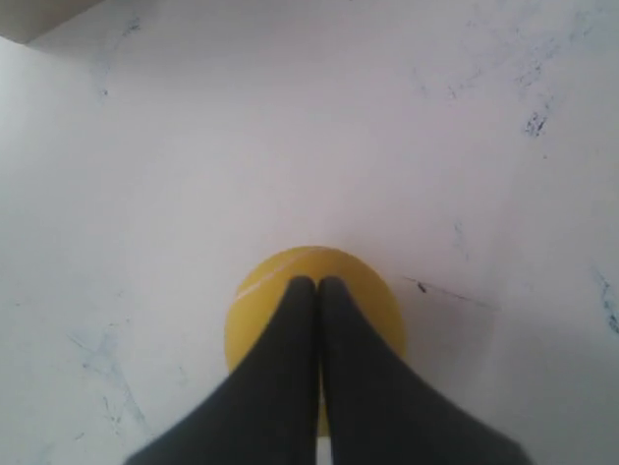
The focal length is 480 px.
Operator: Tell me the distance from the camera to point (x=123, y=192). I need it in inches. Return JSON.
Robot: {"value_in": 8.8}
Operator: Depth to point (x=27, y=146), please. I need it in inches. Return JSON.
Robot: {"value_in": 9.6}
Operator: distance from point (x=125, y=376) to point (x=206, y=449)? I need it in inches. Return JSON.
Robot: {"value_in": 6.6}
Operator: I want to know how far point (x=180, y=69) is from point (x=87, y=438). I need it in inches. Return JSON.
Robot: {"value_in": 6.7}
Operator: Is point (x=125, y=376) nearer the camera than point (x=206, y=449), or is it the reverse? Return JSON.
Robot: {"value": "point (x=206, y=449)"}
